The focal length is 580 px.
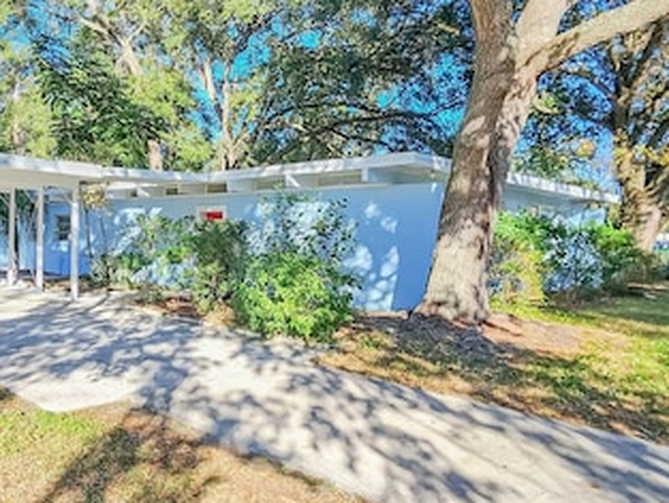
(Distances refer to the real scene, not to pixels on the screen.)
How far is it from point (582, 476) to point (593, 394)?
6.53 feet

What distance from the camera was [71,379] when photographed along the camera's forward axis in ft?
15.9

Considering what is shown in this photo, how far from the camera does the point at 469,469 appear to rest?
3.66 metres

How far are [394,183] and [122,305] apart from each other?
506cm

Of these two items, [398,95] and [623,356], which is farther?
[398,95]

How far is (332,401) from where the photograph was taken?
15.7 ft

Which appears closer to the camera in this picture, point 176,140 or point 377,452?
point 377,452

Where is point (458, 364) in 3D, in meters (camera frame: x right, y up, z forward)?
(1.22, -1.17, 6.26)

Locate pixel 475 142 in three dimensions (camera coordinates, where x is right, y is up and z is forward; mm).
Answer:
(1793, 1446, 8174)

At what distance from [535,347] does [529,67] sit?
3.69 m

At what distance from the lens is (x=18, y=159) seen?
7.76m

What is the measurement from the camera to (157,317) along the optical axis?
825cm

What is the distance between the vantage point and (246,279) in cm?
754

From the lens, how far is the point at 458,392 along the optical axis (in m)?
5.30

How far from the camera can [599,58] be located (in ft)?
57.0

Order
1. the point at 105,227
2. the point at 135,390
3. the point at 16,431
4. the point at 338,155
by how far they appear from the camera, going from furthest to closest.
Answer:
the point at 338,155 → the point at 105,227 → the point at 135,390 → the point at 16,431

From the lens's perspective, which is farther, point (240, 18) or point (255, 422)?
point (240, 18)

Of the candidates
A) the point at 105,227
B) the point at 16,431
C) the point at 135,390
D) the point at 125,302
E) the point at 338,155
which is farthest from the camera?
the point at 338,155

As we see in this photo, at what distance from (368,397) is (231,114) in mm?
12907

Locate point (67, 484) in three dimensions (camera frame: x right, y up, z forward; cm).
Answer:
(-146, -128, 293)

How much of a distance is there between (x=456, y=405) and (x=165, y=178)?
296 inches

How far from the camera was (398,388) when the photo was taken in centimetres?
527

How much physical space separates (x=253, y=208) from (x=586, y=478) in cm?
844
